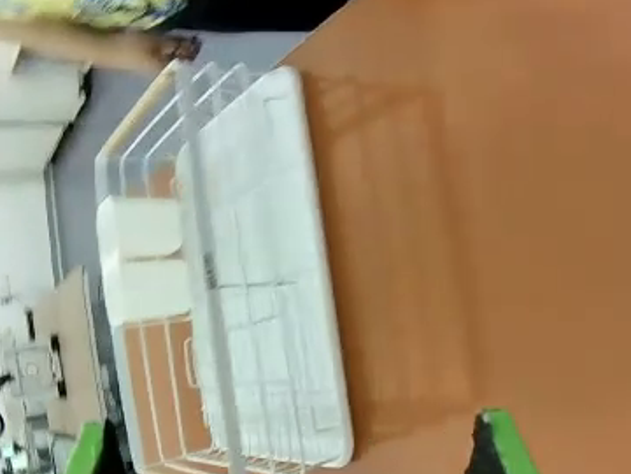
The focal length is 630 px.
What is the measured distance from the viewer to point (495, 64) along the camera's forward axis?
468mm

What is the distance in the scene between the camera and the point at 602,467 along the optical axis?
0.382 metres

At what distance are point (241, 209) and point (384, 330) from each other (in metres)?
0.290

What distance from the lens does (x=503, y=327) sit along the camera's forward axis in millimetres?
463

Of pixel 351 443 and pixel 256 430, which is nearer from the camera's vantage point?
pixel 351 443

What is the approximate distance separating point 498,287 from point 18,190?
4.088 m

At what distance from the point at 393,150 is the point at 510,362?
22.0cm

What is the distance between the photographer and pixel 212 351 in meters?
0.546

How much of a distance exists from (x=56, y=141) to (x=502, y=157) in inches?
160.16

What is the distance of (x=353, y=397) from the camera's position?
2.042 feet

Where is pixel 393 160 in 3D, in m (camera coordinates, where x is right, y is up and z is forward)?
(0.071, 0.069, 0.570)

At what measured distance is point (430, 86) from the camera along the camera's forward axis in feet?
1.736

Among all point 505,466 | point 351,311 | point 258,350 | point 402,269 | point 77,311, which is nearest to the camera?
point 505,466

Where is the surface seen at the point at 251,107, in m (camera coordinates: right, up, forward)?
(-0.075, 0.153, 0.739)

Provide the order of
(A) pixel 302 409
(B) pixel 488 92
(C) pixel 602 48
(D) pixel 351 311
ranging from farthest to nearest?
1. (A) pixel 302 409
2. (D) pixel 351 311
3. (B) pixel 488 92
4. (C) pixel 602 48

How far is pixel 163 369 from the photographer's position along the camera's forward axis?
1056mm

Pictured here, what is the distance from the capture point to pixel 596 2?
0.388 m

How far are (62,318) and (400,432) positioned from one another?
5.801 ft

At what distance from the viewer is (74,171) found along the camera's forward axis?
397.3 cm

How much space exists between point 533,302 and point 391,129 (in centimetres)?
21.4

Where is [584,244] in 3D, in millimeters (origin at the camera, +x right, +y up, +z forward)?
(182, -4, 403)

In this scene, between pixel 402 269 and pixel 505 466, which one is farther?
pixel 402 269

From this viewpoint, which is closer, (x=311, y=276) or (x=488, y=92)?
(x=488, y=92)
